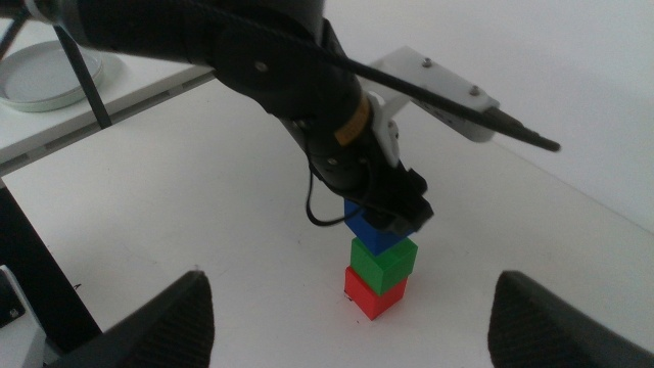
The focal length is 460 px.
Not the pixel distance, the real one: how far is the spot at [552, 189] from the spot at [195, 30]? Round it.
60 centimeters
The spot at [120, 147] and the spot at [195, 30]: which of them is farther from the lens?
the spot at [120, 147]
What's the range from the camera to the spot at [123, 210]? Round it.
63 centimeters
